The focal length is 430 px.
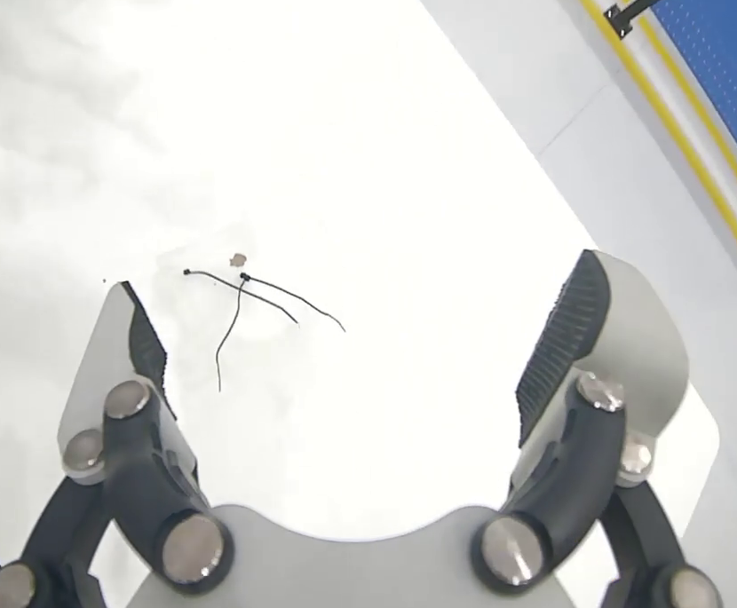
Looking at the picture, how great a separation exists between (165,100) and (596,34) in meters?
1.959

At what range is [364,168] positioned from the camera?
40.5 cm

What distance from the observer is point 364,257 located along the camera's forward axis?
15.51 inches

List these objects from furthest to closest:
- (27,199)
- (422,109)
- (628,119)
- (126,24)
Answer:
(628,119)
(422,109)
(126,24)
(27,199)

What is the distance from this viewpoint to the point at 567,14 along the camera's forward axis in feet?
5.117

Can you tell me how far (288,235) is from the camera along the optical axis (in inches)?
14.40

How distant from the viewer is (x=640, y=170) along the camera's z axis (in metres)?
1.627

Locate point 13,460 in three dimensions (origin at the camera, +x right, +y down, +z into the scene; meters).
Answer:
(-0.223, 0.099, 0.280)

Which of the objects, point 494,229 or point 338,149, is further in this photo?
point 494,229

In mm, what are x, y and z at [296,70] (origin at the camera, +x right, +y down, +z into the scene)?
(-72, -218, 385)

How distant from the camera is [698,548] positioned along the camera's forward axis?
1491 millimetres

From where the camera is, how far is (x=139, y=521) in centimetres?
6.8

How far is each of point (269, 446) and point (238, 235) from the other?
0.534 feet

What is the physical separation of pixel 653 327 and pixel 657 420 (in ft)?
0.055

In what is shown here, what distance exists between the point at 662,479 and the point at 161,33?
70.7cm

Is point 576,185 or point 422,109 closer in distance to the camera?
point 422,109

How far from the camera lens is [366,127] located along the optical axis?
410 mm
